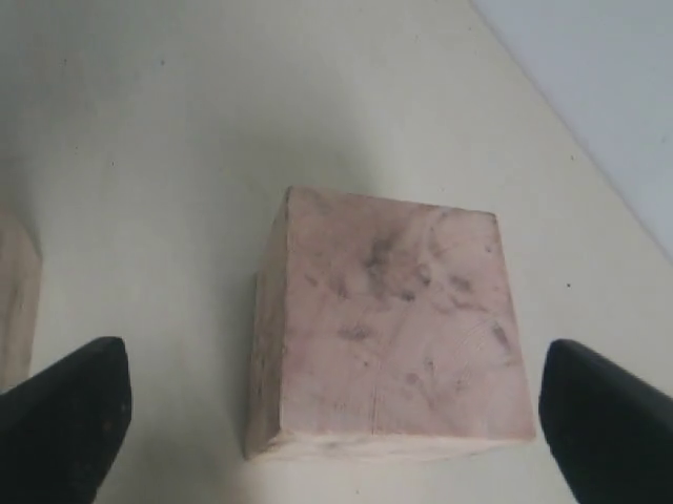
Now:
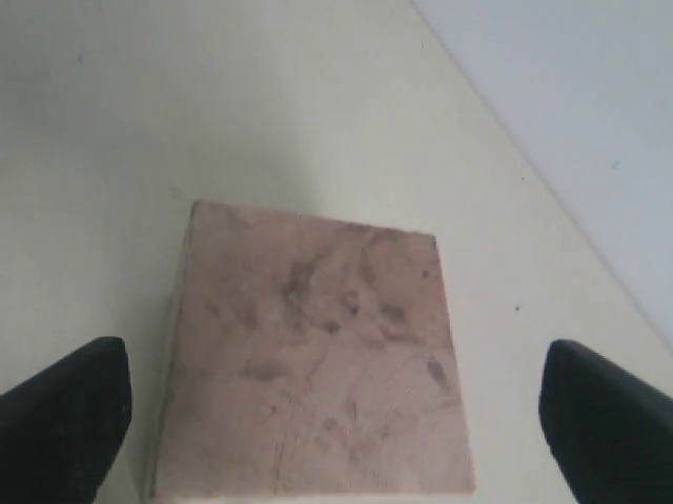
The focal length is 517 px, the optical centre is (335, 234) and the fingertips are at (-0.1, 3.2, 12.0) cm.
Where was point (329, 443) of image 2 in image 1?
[412, 394]
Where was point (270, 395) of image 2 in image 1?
[362, 353]
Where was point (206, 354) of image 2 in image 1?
[309, 317]
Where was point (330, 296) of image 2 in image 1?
[406, 269]
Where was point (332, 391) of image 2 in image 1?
[412, 350]
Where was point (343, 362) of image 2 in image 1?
[420, 326]
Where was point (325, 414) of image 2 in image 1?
[407, 369]
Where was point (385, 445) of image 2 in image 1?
[458, 397]
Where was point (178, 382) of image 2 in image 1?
[290, 340]
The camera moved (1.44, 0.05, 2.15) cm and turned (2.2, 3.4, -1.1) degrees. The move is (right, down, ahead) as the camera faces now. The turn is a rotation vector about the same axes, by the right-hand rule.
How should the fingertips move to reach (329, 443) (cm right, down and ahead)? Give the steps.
Same point in image 1: (412, 394)
Lens distortion: small
Without the rotation = (412, 394) rotated by (-2.2, -3.4, 1.1) degrees = (378, 416)
Disparity in x = 378 - 329 = 49 px
Pixels from centre = 378 - 335 = 43 px
Depth = (focal length * move right - pixels from centre * move ahead) / disparity = (517 * 1.44 - 43 * 2.15) / 49 = (744.48 - 92.45) / 49 = 652.03 / 49 = 13.3 cm
Right of the camera = (x - centre x) * depth / focal length = (329 - 335) * 13.3 / 517 = -0.2 cm
Down from the camera = (y - centre y) * depth / focal length = (443 - 234) * 13.3 / 517 = 5.4 cm
From the fingertips = (right, down, depth) - fingertips = (-0.2, 5.4, 13.3) - (-0.1, 3.2, 12.0) = (-0.1, 2.2, 1.3) cm
Between the fingers? no
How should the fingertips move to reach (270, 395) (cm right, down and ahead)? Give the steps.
Same point in image 1: (362, 353)
Lens distortion: small
Without the rotation = (362, 353) rotated by (-2.2, -3.4, 1.1) degrees = (329, 374)
Disparity in x = 329 - 270 = 59 px
Pixels from centre = 329 - 335 = -6 px
Depth = (focal length * move right - pixels from centre * move ahead) / disparity = (517 * 1.44 - (-6) * 2.15) / 59 = (744.48 - (-12.9)) / 59 = 757.38 / 59 = 12.8 cm
Right of the camera = (x - centre x) * depth / focal length = (270 - 335) * 12.8 / 517 = -1.6 cm
Down from the camera = (y - centre y) * depth / focal length = (395 - 234) * 12.8 / 517 = 4.0 cm
From the fingertips = (right, down, depth) - fingertips = (-1.6, 4.0, 12.8) - (-0.1, 3.2, 12.0) = (-1.5, 0.8, 0.8) cm
Between the fingers? maybe
